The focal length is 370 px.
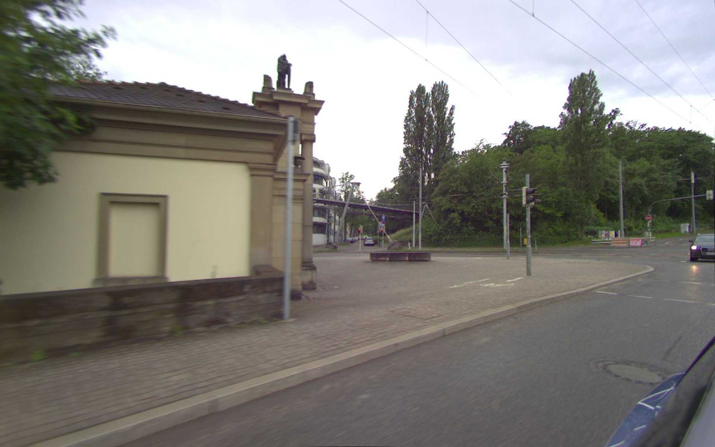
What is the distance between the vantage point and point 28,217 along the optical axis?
22.3ft

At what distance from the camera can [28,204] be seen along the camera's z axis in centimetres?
680

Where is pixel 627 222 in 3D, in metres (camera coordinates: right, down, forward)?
(41.90, 0.47, 56.39)

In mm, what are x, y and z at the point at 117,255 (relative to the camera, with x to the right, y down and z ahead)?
(-4680, 689, 7341)

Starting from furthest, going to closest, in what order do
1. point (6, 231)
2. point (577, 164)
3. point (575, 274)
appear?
point (577, 164) > point (575, 274) > point (6, 231)

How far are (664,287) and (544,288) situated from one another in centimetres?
353

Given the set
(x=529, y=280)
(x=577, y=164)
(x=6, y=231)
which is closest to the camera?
(x=6, y=231)

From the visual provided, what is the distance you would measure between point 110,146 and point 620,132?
3830 inches

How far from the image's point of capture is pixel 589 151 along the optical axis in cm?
4537

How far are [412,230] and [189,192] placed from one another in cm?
5885

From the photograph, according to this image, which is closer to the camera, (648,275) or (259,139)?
(259,139)

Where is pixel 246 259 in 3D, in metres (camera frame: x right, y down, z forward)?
(-2.28, 0.83, 7.94)

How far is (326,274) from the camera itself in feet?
73.4

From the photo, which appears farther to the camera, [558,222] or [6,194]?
[558,222]

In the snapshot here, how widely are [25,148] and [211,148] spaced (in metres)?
2.98

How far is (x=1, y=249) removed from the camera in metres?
6.66

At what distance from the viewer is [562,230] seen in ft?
157

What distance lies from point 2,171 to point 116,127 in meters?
1.94

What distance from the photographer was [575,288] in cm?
853

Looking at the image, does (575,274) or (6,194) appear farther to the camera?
(575,274)

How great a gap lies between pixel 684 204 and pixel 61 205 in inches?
3831

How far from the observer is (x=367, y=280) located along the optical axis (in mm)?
17886

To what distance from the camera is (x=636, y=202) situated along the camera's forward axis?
63.5m
